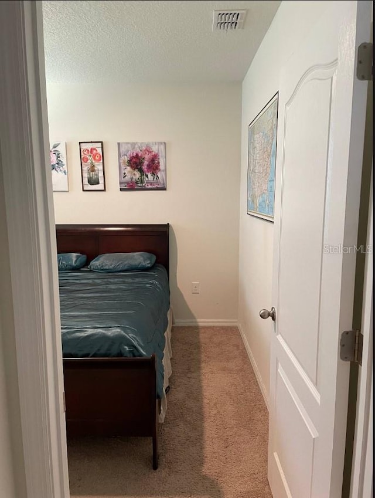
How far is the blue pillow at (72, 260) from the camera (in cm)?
336.7
